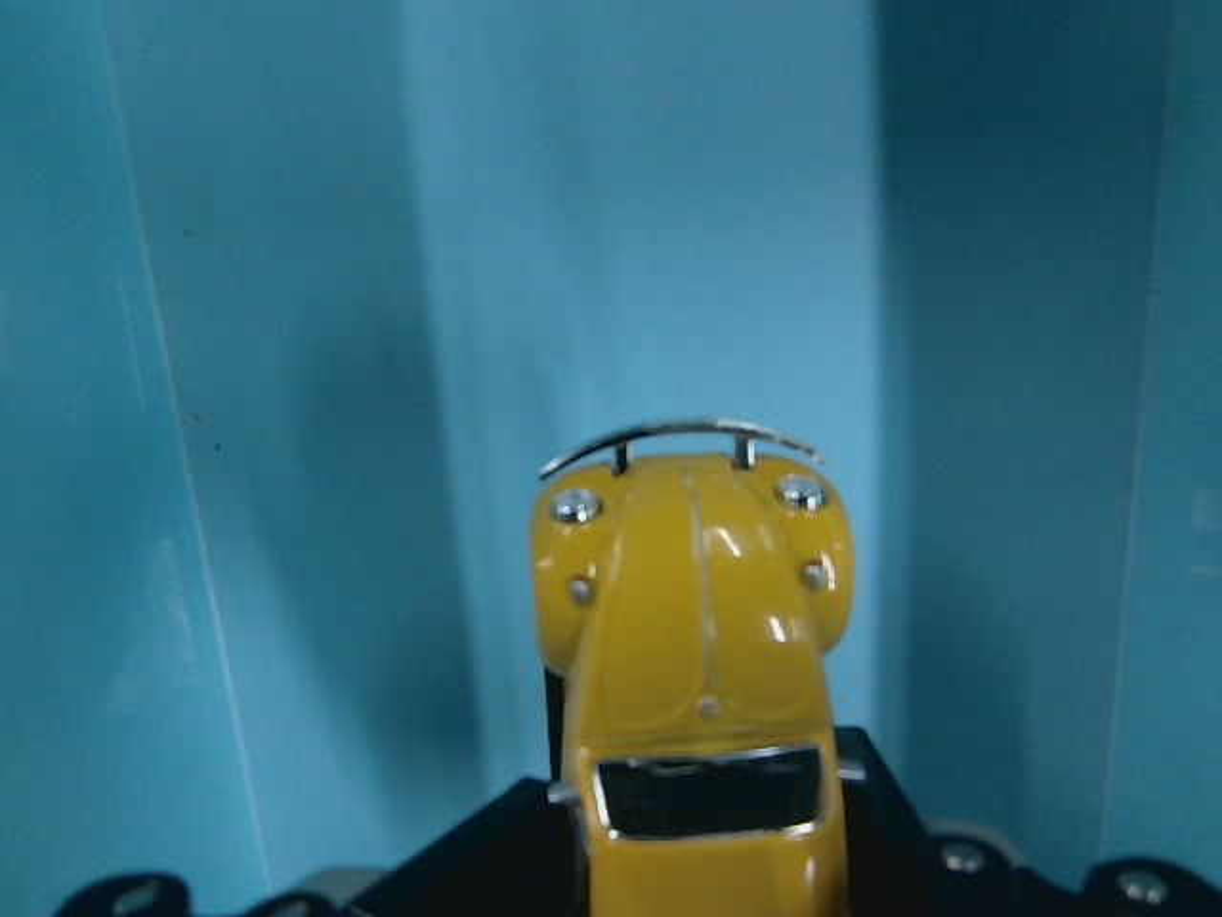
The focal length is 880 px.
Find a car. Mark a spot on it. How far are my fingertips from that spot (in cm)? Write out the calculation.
Where the fingertips would meet: at (682, 784), depth ≈ 16.0 cm
Car: at (694, 572), depth ≈ 12.3 cm
Forward = object depth − fingertip depth = 12.3 − 16.0 = -3.7 cm
Right of the fingertips ≈ -0.1 cm
Down from the fingertips ≈ -4.3 cm
Distance = √(forward² + right² + down²) = √((-3.7)² + (-0.1)² + (-4.3)²) = 5.7 cm
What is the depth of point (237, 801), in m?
0.22
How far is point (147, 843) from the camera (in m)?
0.19
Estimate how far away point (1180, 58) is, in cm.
17.5
